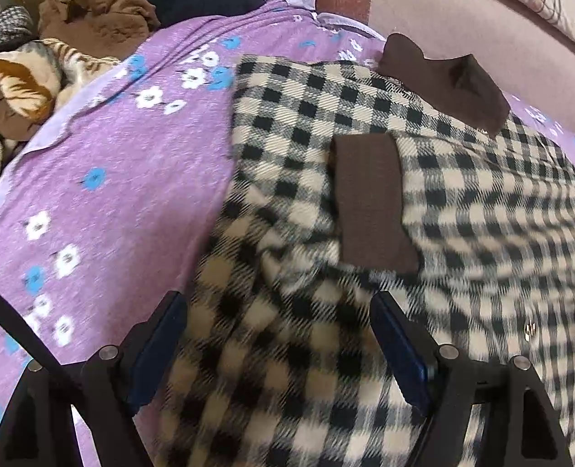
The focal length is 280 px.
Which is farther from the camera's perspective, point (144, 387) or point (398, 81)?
point (398, 81)

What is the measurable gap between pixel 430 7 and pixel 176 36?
379 millimetres

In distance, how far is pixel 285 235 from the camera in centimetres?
14.8

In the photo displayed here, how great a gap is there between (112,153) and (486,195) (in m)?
0.289

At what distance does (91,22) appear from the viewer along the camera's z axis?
23.7 centimetres

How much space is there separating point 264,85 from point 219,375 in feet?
0.628

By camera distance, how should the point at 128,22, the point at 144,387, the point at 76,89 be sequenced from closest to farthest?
1. the point at 144,387
2. the point at 76,89
3. the point at 128,22

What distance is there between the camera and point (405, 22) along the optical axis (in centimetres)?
31.8

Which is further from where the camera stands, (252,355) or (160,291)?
(160,291)

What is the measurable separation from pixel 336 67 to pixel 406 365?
0.769ft

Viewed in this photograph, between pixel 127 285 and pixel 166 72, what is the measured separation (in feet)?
0.709

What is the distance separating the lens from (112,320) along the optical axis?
0.137 meters

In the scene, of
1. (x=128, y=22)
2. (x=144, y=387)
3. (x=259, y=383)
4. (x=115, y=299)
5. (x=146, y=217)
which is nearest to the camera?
(x=144, y=387)

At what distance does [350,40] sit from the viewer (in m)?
0.311

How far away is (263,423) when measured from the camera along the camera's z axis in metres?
0.106

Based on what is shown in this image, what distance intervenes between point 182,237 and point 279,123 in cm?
10.1

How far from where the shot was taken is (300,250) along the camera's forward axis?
5.65 inches

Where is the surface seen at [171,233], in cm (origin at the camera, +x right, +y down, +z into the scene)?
(-7.4, 0.1, 16.8)

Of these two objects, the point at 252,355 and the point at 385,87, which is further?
the point at 385,87

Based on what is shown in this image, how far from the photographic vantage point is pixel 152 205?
0.176m

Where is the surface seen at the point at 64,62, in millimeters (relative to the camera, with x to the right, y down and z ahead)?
(-268, -202, 205)

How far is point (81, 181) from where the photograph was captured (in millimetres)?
181

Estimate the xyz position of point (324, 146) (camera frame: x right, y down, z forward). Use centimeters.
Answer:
(2.5, -5.9, 18.2)
